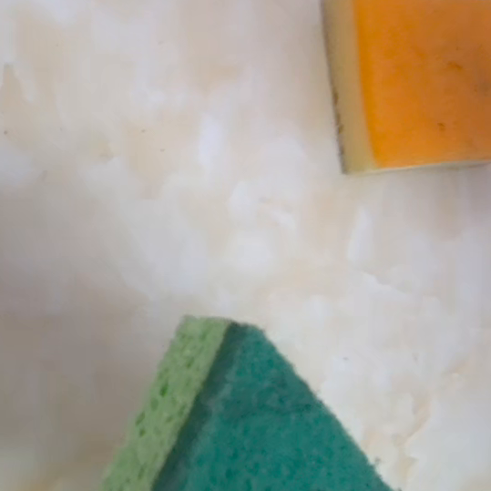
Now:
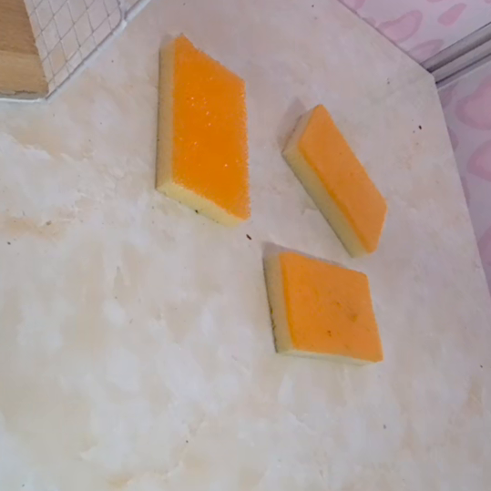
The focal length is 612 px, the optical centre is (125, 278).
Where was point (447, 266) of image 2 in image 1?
out of view
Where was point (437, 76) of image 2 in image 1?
out of view
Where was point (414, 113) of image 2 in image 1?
out of view
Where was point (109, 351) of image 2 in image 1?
out of view
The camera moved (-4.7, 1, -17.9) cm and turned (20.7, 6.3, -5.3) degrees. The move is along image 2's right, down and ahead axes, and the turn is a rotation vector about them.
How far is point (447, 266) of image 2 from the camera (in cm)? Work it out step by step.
Match in image 1: out of view, so can't triangulate
Depth by eye: about 68.6 cm
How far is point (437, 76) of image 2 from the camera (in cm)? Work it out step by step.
Match in image 1: out of view, so can't triangulate
Depth by eye: about 86.3 cm
